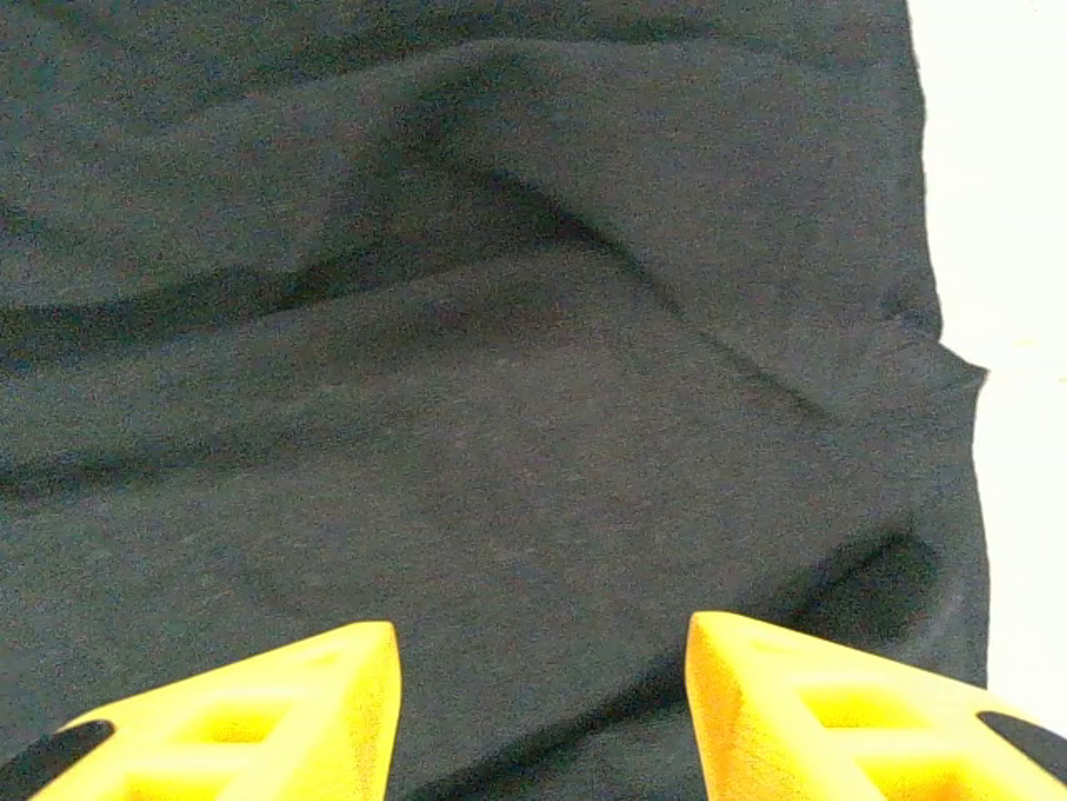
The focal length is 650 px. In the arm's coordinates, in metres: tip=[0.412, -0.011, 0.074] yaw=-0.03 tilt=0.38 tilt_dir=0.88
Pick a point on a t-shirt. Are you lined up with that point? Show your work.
T-shirt: pixel (502, 334)
Where the gripper would land: (479, 522)
Gap right in the picture ≈ 0.006 m
Gap up in the picture ≈ 0.042 m
Picture right, in the arm's axes = (cos(yaw), sin(yaw)) = (cos(-0.03), sin(-0.03)) = (1.000, -0.030)
Picture up, in the arm's axes = (-sin(yaw), cos(yaw)) = (0.030, 1.000)
Move = gap right × picture right + gap up × picture up = 0.006 × (1.000, -0.030) + 0.042 × (0.030, 1.000) = (0.007, 0.042) m
New position = tip + move = (0.412, -0.011) + (0.007, 0.042) = (0.419, 0.031) m
Distance to move = √(0.007² + 0.042²) = 0.043 m
Lined up (within 0.02 m)? 0.043 ≥ 0.02, so no
